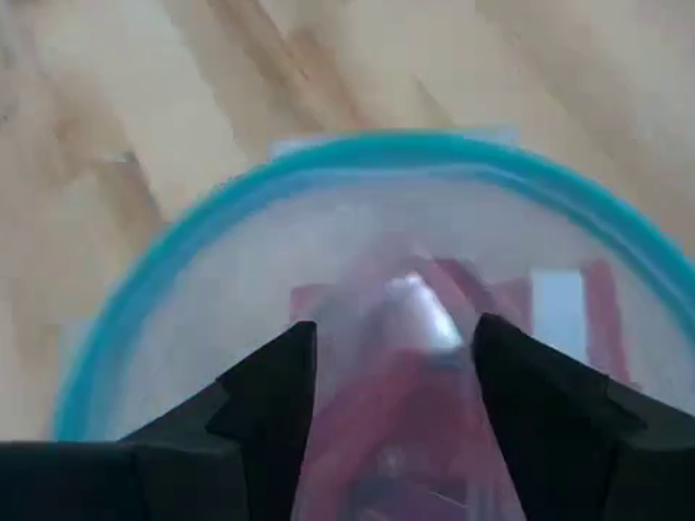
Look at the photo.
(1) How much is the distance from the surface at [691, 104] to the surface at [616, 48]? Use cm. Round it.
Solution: Roughly 4 cm in a straight line.
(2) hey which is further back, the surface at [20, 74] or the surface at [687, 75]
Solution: Probably the surface at [20, 74].
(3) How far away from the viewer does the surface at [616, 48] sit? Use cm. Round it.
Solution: Maybe 20 cm.
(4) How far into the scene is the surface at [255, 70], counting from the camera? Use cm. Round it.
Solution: Its depth is about 22 cm.
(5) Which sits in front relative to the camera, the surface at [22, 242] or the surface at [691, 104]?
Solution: The surface at [691, 104].
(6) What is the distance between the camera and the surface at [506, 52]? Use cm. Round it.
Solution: That's 20 cm.
